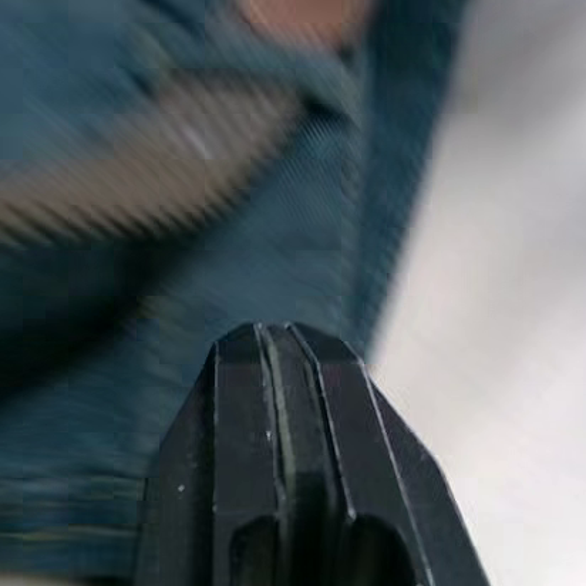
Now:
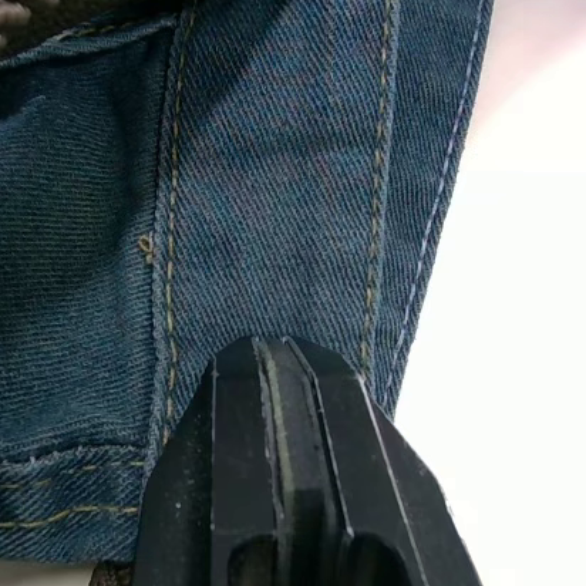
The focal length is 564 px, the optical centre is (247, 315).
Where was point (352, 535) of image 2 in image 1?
on the gripper
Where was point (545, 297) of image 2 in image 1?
[450, 398]
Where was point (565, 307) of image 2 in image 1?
[465, 406]
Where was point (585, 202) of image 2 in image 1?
[483, 325]
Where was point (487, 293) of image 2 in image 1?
[407, 391]
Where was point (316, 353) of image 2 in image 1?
on the gripper
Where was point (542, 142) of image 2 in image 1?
[454, 276]
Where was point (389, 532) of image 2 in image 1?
on the gripper
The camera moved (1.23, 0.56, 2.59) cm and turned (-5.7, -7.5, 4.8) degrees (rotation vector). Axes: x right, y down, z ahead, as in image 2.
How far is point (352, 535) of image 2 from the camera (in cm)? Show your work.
Same point in image 1: it moves with the camera, so can't triangulate
Depth by eye ≈ 5.4 cm
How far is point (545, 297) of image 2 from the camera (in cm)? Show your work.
Same point in image 1: (450, 398)
Lens distortion: small
With the camera's turn undone = (450, 398) rotated by (5.7, 7.5, -4.8) degrees = (540, 323)
Disparity in y = 323 − 297 = 26 px
Pixels from centre = 323 − 315 = 8 px
Depth = (focal length × move down − pixels from centre × move ahead) ÷ disparity = (564 × 0.56 − 8 × 2.59) ÷ 26 = (315.84 − 20.72) ÷ 26 = 295.12 ÷ 26 = 11.4 cm
